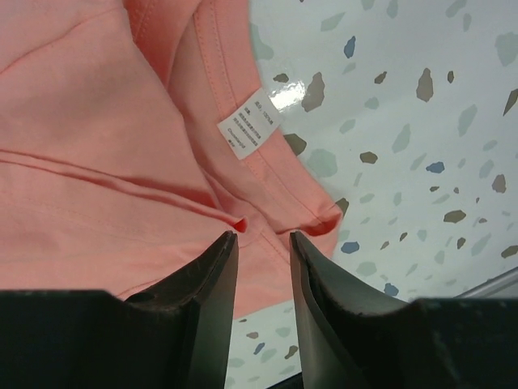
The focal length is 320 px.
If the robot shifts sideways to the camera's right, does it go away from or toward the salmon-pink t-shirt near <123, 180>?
Away from.
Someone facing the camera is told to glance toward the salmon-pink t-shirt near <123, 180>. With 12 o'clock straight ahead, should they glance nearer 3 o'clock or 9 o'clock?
3 o'clock.
